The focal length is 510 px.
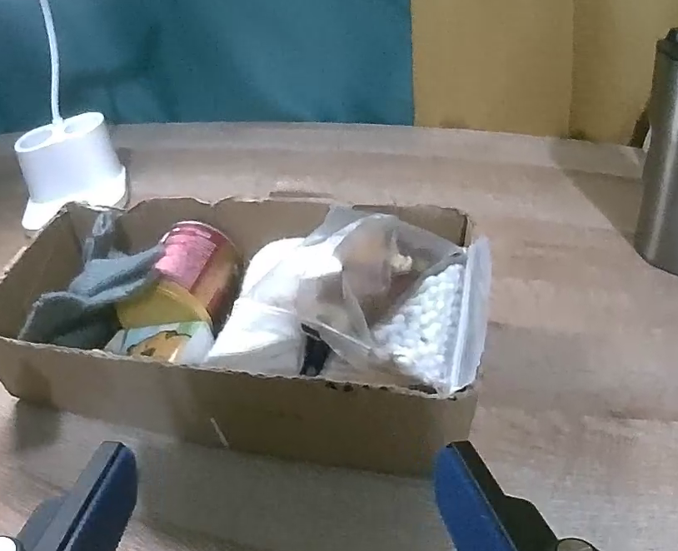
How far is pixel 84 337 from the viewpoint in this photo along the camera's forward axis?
254 mm

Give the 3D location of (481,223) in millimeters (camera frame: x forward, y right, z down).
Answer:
(379, 108, -40)

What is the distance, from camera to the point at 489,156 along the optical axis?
0.464 m

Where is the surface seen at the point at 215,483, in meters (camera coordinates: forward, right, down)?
(0.223, -0.057, 0.098)

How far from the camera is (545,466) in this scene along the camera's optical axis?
0.220 m

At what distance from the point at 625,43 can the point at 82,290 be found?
0.517 meters

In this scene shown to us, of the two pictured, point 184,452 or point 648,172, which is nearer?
point 184,452

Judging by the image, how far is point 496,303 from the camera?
1.017ft

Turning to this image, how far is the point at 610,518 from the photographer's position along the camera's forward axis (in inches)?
7.65

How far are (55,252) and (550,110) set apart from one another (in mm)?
463

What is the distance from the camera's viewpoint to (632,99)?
0.459 metres

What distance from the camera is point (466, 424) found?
0.632ft

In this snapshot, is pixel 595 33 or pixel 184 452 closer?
pixel 184 452

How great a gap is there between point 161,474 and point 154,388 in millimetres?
54

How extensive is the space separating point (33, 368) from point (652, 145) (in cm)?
40.0

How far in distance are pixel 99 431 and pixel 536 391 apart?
0.236 meters

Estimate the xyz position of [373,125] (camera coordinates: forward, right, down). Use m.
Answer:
(0.534, 0.039, -0.161)

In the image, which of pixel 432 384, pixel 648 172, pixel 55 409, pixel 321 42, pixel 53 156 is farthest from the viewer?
pixel 321 42

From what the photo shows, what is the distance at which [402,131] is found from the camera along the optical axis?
515 millimetres

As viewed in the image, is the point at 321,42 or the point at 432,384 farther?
the point at 321,42

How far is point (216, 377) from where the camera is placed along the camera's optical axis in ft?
0.623

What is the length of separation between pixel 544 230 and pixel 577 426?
0.572 feet

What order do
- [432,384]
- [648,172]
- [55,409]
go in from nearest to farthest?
[432,384] < [55,409] < [648,172]
